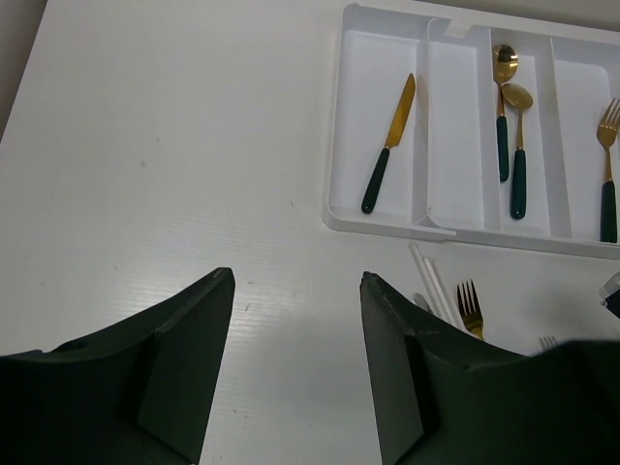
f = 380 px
Work out how far the spot at pixel column 299, row 23 is from the camera's viewpoint. Use cm.
About 47.9 cm.

the depth at the spot at pixel column 131, row 177 (cm)?
About 41.1 cm.

How far is the spot at pixel column 10, row 167 from where the picture was taken (cm)?
About 40.4 cm.

camera to the spot at pixel column 228, row 298 distance pls
Use cm.
About 14.2 cm.

From the camera's point of view, is the spot at pixel column 222, row 251 more than 72 cm away? True or false?
False.

Checking: how far is the spot at pixel column 465, row 262 from my camera right now (cm)?
About 42.0 cm.

